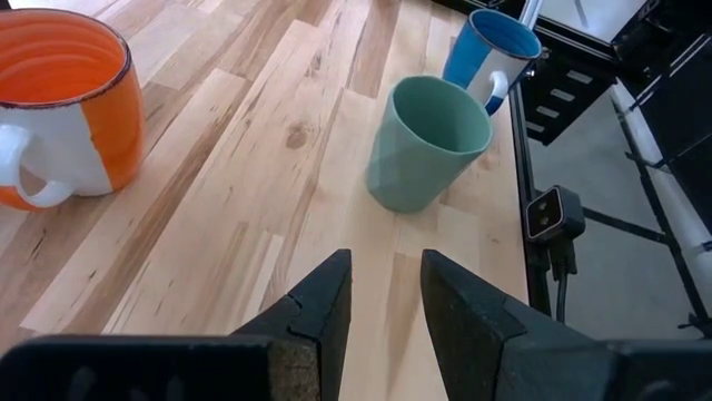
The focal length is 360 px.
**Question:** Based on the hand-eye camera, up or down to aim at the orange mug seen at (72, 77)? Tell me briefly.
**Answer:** Needs to go up.

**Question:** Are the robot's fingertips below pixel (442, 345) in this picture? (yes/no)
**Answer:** No.

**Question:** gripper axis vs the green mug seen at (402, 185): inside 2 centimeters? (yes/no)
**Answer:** no

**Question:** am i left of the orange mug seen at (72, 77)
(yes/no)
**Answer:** no

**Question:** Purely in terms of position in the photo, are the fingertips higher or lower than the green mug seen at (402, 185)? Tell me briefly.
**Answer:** The fingertips are lower in the photo.

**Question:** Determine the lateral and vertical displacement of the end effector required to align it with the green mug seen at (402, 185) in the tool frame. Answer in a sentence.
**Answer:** It's 2.6 centimeters right and 3.5 centimeters down in the gripper's frame.

